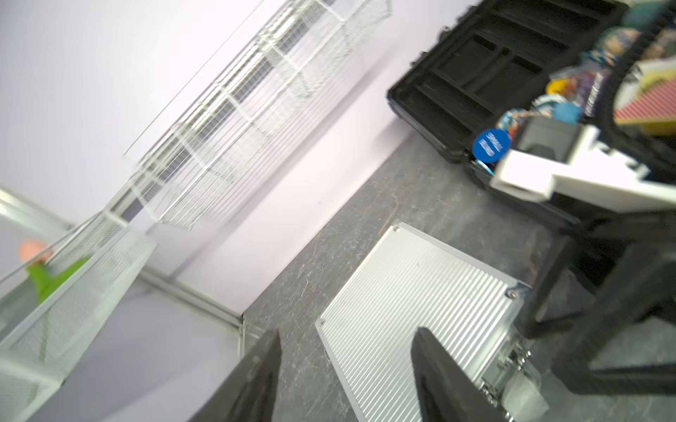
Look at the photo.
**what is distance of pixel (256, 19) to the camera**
48.7 centimeters.

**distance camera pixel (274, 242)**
67.2 centimeters or so.

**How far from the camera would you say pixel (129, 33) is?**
Around 43.7 centimeters.

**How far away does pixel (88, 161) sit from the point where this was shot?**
Roughly 48.3 centimeters from the viewpoint.

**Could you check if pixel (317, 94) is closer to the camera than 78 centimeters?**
yep

